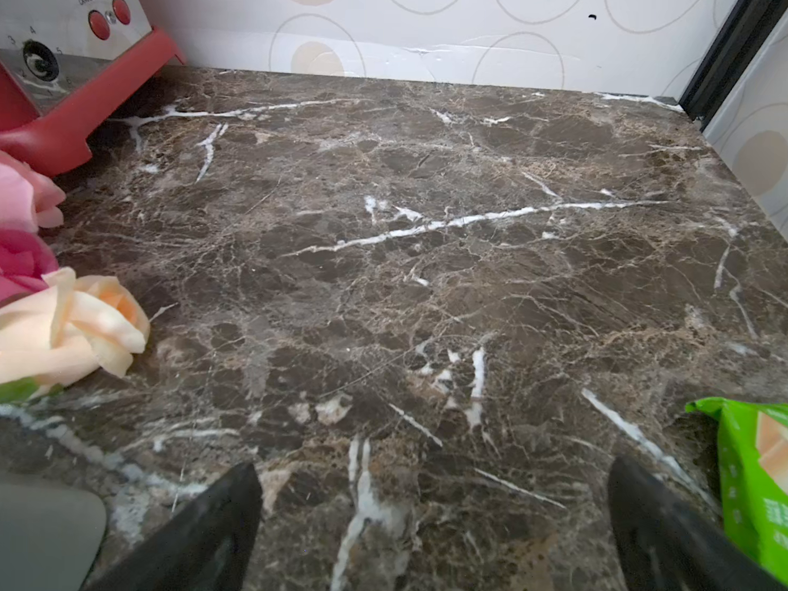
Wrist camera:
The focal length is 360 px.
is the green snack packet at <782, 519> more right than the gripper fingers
yes
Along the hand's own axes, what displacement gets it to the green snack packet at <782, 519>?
right: 13.0 cm, down: 4.8 cm, forward: 2.0 cm
